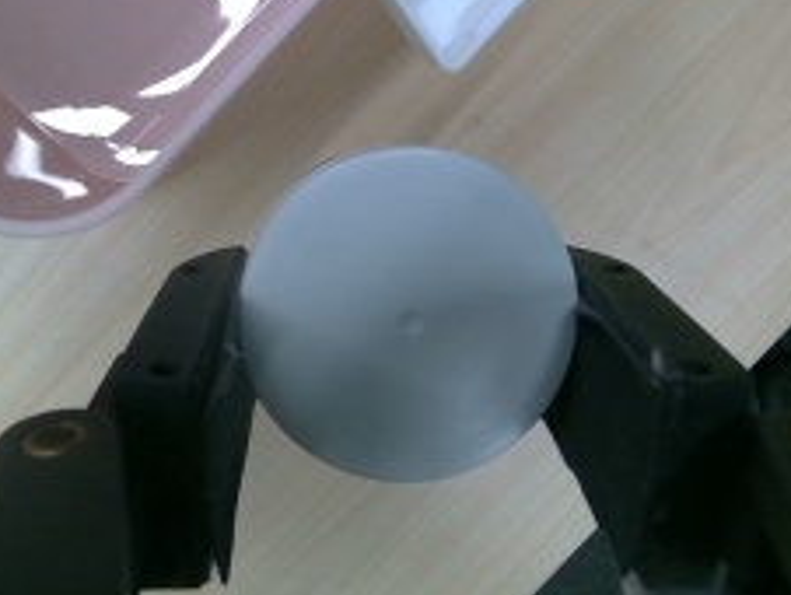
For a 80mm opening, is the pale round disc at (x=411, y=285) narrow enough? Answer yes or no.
Yes

